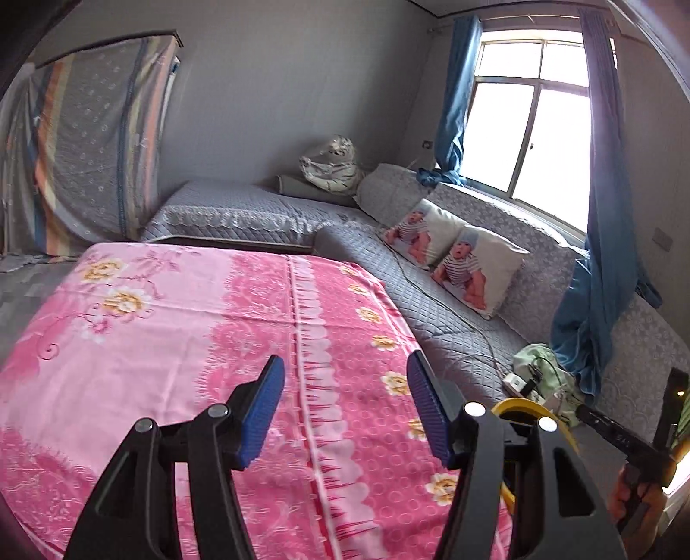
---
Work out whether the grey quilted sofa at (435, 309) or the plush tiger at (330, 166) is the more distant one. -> The plush tiger.
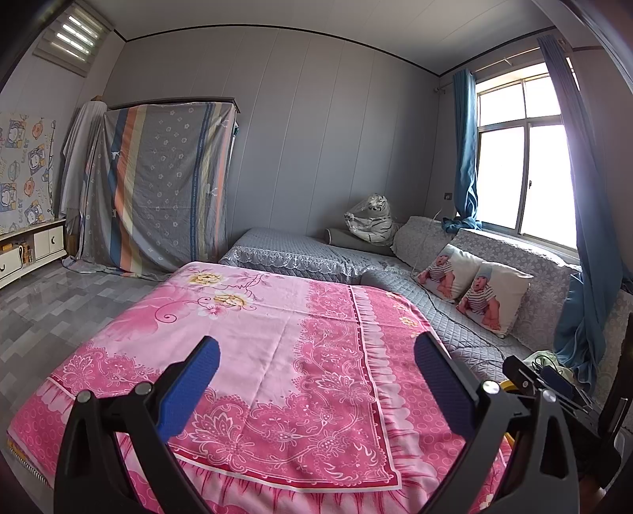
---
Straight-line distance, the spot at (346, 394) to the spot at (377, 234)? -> 222.6cm.
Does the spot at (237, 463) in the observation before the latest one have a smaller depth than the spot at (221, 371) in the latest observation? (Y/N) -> Y.
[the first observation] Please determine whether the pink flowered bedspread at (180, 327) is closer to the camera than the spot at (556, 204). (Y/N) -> Y.
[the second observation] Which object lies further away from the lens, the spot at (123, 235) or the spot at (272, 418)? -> The spot at (123, 235).
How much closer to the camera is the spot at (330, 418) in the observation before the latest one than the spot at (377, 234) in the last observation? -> 212.0cm.
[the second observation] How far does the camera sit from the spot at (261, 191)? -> 237.8cm.
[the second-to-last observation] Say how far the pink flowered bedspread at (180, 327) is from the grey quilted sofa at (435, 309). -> 81.7cm.
